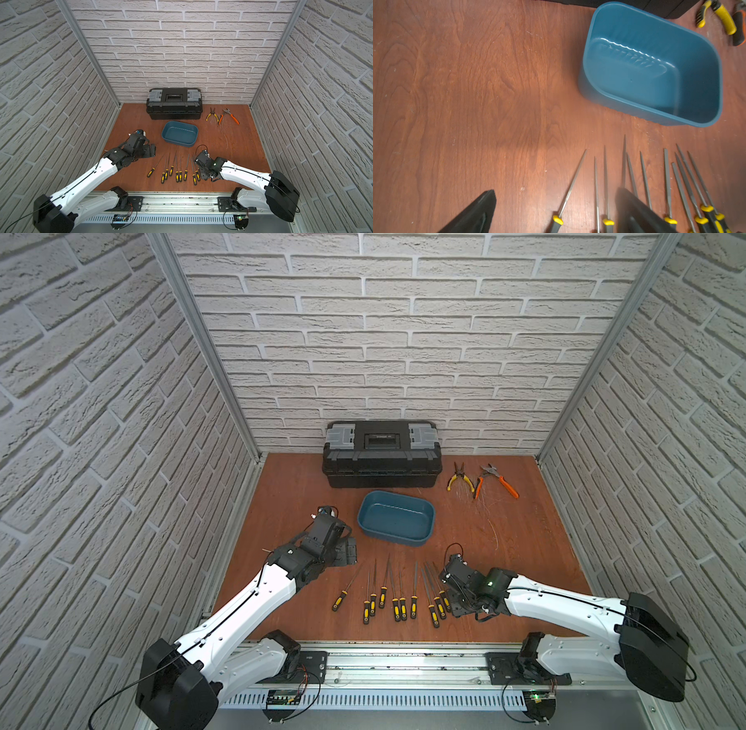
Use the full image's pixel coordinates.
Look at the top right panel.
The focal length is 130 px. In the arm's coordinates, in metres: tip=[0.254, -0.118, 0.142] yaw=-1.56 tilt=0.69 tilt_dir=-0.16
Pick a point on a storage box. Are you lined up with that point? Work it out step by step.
Storage box: at (651, 66)
Where the gripper would land if lowered vertically: (546, 166)
Offset right in the image ≈ 0.227 m
Offset up in the image ≈ 0.193 m
Image right, in the arm's axes = (cos(yaw), sin(yaw)) = (cos(-1.56), sin(-1.56)) = (0.011, -1.000)
Image up, in the arm's axes = (-sin(yaw), cos(yaw)) = (1.000, 0.011)
Move = offset right × image right + offset up × image up = 0.227 × (0.011, -1.000) + 0.193 × (1.000, 0.011) = (0.195, -0.225) m
Goal = tip + move = (0.254, -0.118) + (0.195, -0.225) = (0.449, -0.343) m
Distance to move = √(0.195² + (-0.225)²) = 0.298 m
Lined up (within 0.02 m)? 0.298 ≥ 0.02, so no
